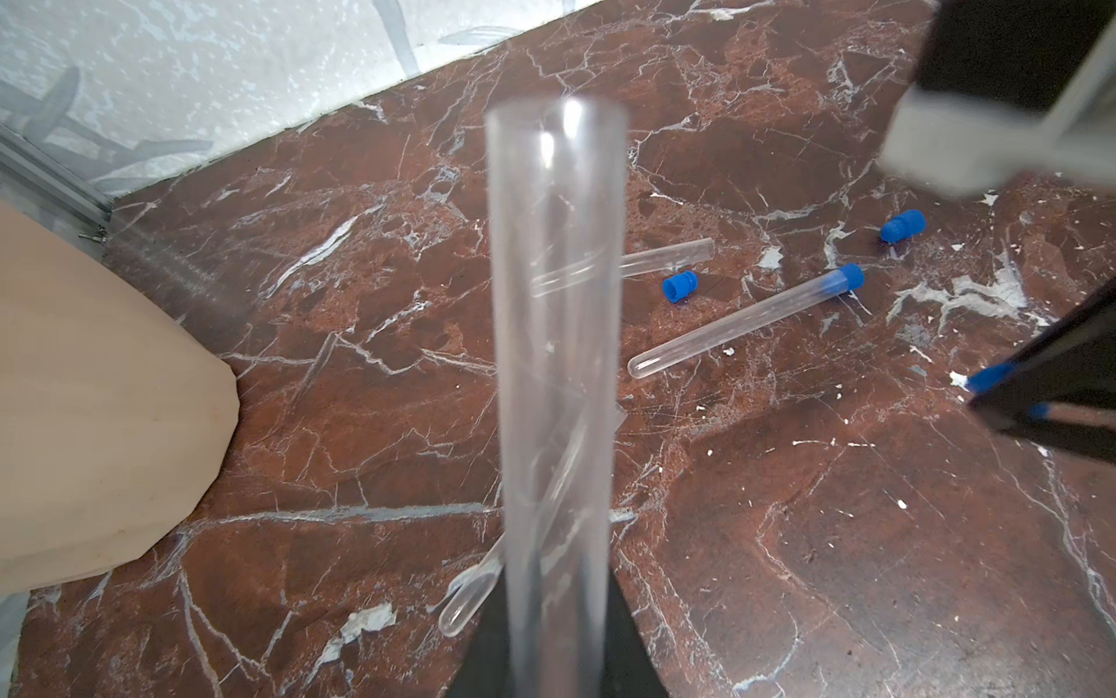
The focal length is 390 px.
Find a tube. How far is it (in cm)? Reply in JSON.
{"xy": [843, 280], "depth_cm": 24.9}
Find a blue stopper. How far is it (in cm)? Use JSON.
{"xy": [908, 224], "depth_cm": 26.1}
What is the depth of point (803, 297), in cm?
25.2
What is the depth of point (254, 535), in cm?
25.0
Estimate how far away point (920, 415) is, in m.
0.225
